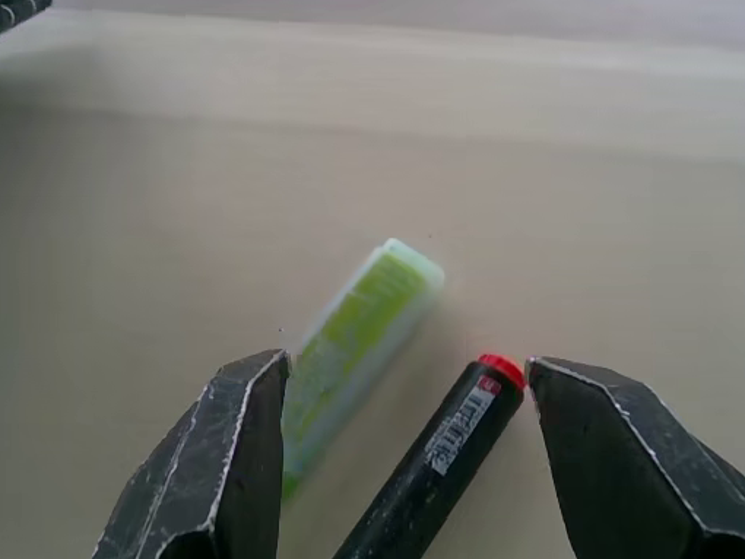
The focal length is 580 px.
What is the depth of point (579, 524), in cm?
8.1
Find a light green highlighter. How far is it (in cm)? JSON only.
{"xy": [361, 330], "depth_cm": 15.9}
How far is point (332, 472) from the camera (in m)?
0.152
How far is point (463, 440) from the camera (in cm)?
14.0
